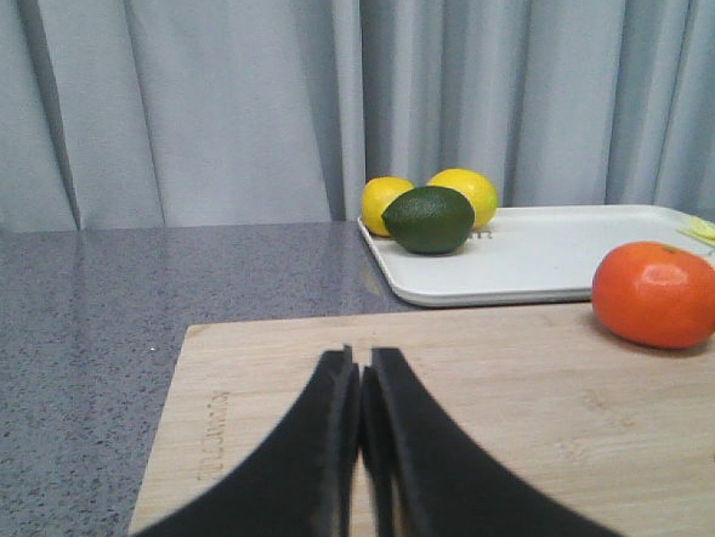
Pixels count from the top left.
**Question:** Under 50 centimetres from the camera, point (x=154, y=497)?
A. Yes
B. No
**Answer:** A

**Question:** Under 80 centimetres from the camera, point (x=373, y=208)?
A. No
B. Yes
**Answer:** B

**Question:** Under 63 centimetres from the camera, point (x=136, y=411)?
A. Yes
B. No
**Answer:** A

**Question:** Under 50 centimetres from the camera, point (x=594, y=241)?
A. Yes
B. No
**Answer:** B

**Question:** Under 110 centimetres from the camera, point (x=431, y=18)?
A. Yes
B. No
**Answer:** A

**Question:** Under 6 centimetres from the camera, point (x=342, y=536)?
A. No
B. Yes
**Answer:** A

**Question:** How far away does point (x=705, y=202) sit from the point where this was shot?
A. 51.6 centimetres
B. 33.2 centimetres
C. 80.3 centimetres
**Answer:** C

